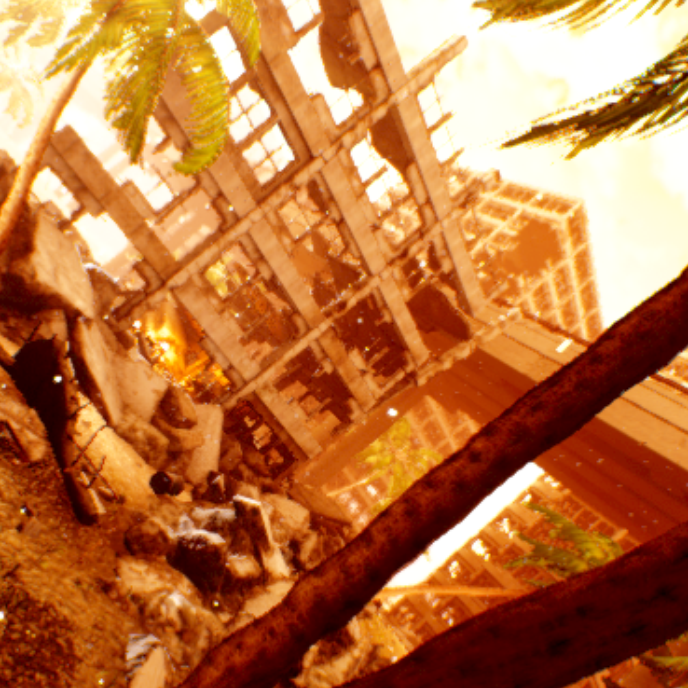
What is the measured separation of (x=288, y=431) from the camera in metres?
23.2

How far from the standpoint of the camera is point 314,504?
26517 mm

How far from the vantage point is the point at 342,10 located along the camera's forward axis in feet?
62.6

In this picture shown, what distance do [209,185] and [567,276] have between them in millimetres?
58950

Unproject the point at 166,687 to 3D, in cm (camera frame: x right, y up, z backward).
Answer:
(-220, -424, -680)

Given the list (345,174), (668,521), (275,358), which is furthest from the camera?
(668,521)

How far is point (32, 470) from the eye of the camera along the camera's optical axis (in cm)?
860

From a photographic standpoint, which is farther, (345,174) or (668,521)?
(668,521)

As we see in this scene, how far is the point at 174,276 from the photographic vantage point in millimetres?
18038

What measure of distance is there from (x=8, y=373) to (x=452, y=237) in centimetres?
1734

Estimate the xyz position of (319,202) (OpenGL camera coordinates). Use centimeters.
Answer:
(-100, 504, -2236)

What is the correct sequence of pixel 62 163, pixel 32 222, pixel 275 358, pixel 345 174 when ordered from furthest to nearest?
pixel 275 358 > pixel 345 174 > pixel 62 163 > pixel 32 222

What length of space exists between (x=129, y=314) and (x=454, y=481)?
1590 cm

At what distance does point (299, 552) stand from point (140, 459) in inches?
207

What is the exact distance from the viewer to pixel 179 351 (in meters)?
32.0

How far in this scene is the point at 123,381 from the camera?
16.0 metres

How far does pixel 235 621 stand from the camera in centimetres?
915

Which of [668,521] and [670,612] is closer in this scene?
[670,612]

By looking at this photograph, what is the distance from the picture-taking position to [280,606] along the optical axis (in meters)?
3.82

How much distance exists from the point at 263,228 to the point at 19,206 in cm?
929

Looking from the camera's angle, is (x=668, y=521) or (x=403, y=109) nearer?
(x=403, y=109)

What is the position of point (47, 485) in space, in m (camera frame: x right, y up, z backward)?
(-4.62, -2.20, -8.71)

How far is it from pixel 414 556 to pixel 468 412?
4522 centimetres
